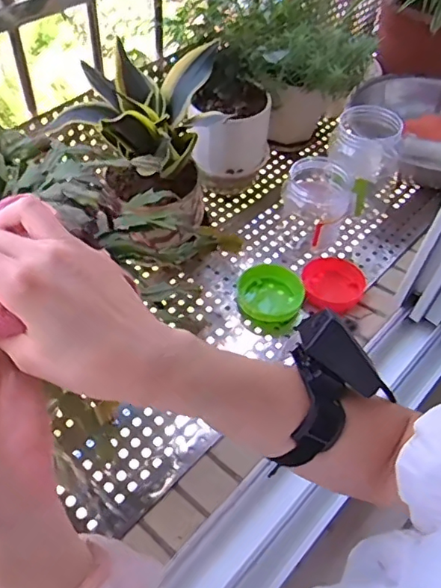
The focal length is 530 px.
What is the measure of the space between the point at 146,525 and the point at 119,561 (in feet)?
0.74

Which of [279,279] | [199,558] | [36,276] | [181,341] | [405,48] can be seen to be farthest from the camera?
[405,48]

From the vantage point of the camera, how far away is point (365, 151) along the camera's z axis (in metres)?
0.75

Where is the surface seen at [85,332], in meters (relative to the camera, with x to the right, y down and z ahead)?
(-0.074, 0.021, 0.293)

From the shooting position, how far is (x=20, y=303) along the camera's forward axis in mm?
285

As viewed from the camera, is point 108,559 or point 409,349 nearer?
point 108,559

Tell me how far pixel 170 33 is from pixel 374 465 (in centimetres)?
65.5

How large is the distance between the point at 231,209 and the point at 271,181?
106mm

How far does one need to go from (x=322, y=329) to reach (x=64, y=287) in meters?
0.18

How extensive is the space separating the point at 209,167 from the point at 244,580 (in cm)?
57.2

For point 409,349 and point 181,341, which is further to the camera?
point 409,349

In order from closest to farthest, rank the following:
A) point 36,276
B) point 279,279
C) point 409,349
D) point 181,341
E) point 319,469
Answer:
point 36,276
point 181,341
point 319,469
point 409,349
point 279,279

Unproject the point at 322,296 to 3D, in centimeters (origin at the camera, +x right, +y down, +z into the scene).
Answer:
(14.6, 0.3, 75.4)

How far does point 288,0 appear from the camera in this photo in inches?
36.55

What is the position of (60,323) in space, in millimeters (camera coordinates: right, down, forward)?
(-87, 16, 289)

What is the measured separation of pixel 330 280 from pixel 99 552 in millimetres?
532

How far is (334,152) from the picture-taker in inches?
29.62

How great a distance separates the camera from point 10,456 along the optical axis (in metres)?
0.30

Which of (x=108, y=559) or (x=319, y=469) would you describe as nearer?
(x=108, y=559)

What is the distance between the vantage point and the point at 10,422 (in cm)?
31.3

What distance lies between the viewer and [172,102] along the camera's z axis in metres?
0.69

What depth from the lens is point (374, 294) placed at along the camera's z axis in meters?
0.75

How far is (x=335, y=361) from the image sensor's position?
376 millimetres
